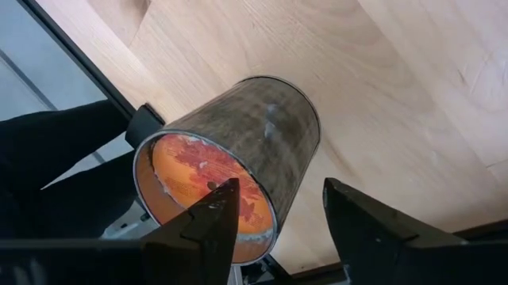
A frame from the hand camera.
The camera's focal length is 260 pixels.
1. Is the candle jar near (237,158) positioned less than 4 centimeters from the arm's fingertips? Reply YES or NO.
YES
